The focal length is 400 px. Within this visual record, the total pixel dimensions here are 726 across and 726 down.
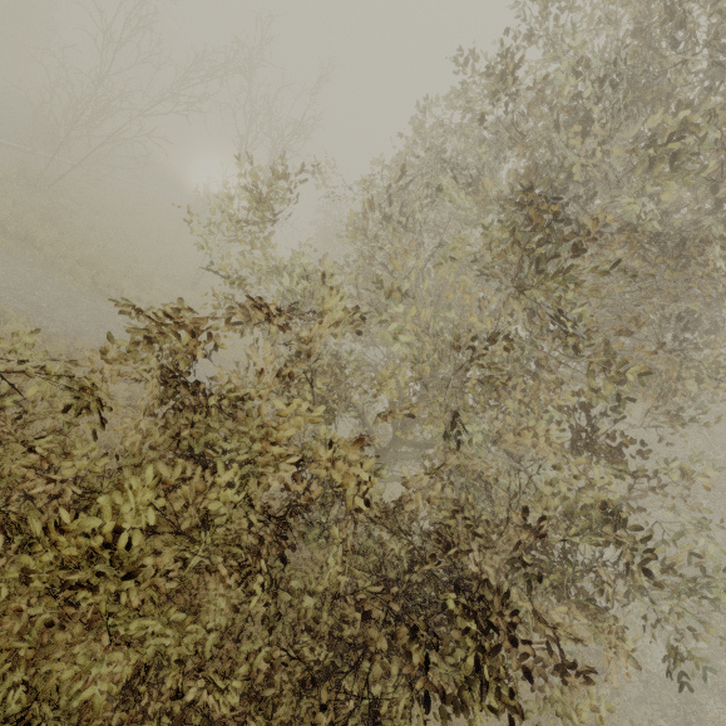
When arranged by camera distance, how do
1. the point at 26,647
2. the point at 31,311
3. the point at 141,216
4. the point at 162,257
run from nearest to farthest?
the point at 26,647
the point at 31,311
the point at 162,257
the point at 141,216

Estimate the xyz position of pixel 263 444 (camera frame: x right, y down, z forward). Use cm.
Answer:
(-82, 67, 333)

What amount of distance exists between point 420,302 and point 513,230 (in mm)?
4967

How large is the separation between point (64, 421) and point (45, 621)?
1909mm

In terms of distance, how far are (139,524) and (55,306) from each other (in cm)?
1207

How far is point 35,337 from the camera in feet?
30.2

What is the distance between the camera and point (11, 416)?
3.64 metres

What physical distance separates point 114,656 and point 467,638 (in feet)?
8.22

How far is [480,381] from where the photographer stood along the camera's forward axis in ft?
12.4

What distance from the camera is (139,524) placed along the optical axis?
2296 millimetres

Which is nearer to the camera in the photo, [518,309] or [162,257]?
[518,309]

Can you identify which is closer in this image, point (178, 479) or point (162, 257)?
point (178, 479)

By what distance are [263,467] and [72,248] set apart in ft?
50.4

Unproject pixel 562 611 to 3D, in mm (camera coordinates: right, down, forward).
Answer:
(2116, 2628, 4349)

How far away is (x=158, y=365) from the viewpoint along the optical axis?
12.1ft

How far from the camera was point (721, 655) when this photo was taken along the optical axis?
12306 mm

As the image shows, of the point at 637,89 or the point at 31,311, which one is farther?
the point at 31,311

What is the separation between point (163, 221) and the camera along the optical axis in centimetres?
2314

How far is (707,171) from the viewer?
3.76m

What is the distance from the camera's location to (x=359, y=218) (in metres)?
10.9

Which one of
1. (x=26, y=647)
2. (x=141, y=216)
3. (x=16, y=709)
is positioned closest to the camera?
(x=26, y=647)

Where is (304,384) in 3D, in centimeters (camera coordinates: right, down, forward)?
(-72, 25, 486)
